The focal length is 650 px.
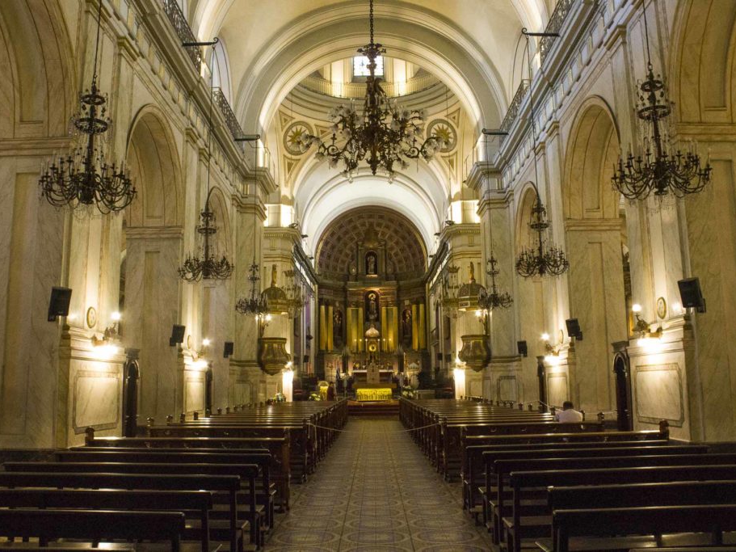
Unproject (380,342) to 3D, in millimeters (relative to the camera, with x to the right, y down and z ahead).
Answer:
(771, 4210, 41246)

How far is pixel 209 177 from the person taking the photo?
51.7 ft

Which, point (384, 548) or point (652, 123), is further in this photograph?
point (652, 123)

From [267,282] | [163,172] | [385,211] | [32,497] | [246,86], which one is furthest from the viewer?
[385,211]

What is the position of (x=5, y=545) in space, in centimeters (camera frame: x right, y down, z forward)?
(-197, 146, 353)

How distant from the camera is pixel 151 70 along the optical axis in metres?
11.7

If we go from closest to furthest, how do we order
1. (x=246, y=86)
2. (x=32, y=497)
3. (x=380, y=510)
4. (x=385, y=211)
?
(x=32, y=497)
(x=380, y=510)
(x=246, y=86)
(x=385, y=211)

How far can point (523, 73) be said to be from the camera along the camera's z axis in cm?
1766

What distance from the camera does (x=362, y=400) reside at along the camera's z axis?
28.4 m

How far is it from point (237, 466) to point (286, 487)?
7.50ft

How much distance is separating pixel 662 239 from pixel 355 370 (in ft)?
95.0

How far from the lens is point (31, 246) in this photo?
829 cm

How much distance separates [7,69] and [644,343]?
944cm

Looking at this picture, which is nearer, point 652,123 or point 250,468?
point 250,468

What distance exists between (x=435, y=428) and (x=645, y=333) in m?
3.49

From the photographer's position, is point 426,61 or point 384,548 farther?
point 426,61

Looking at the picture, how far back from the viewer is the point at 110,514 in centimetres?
300

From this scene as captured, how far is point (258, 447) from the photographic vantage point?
7120mm

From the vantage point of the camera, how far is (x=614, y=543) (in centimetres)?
382

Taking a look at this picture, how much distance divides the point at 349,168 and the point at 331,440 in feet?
21.8

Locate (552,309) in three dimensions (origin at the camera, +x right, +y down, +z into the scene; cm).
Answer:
(405, 75, 1424)

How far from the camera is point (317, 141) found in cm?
1103

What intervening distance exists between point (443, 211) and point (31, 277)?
23743mm
